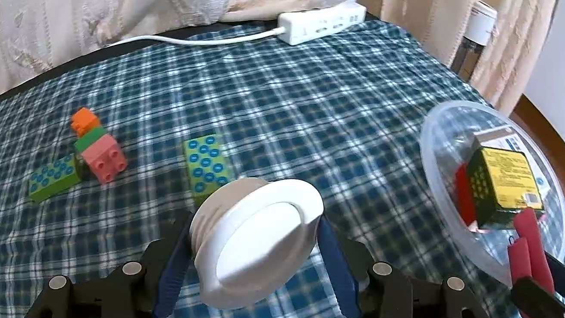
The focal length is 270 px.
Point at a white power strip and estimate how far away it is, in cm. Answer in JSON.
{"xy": [309, 24], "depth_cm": 37.1}
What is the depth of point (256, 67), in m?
0.34
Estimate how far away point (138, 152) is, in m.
0.24
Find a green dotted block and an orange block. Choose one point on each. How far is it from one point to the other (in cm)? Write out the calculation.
Green dotted block: at (208, 167), depth ≈ 21.0 cm
Orange block: at (83, 120), depth ≈ 22.9 cm
Offset across the image ≈ 14.4 cm
Depth offset = 22.9 − 21.0 = 1.9 cm
Distance = √(offset across the image² + depth offset²) = √(14.4² + 1.9²) = 14.5 cm
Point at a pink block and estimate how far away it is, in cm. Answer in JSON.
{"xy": [105, 159], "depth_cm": 20.3}
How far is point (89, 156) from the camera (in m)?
0.20
